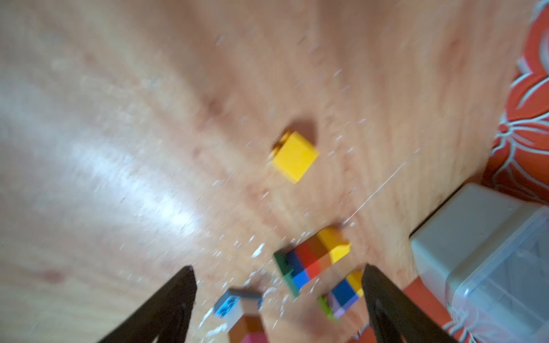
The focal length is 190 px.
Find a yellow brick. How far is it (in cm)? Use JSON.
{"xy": [296, 155], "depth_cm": 17.2}
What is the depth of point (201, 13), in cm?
11.8
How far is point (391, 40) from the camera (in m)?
0.18
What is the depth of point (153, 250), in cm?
17.6
